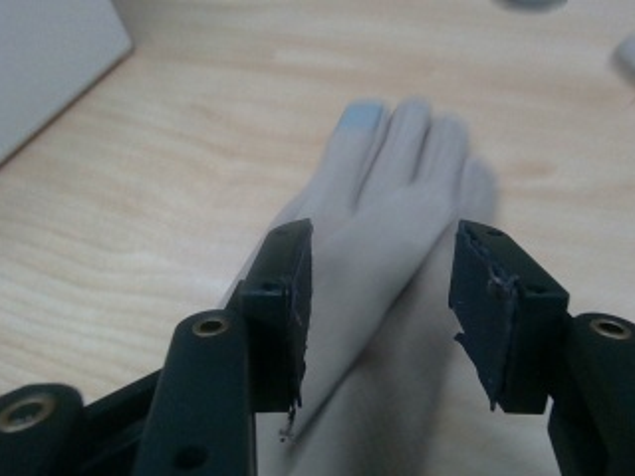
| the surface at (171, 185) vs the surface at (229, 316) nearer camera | The surface at (229, 316) |
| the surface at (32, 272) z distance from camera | 188 millimeters |
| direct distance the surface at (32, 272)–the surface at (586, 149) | 248 millimeters |
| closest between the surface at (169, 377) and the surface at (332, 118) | The surface at (169, 377) |
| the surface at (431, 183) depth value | 173 millimeters |
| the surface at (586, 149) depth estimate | 188 millimeters |
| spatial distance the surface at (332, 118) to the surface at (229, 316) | 171 millimeters |
